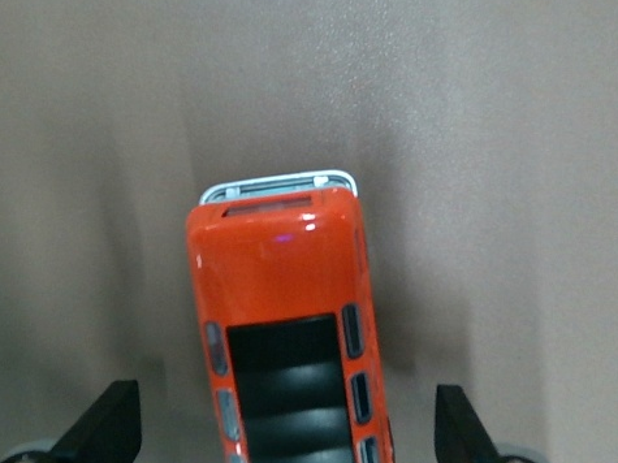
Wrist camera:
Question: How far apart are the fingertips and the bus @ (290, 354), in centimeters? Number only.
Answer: 4.2

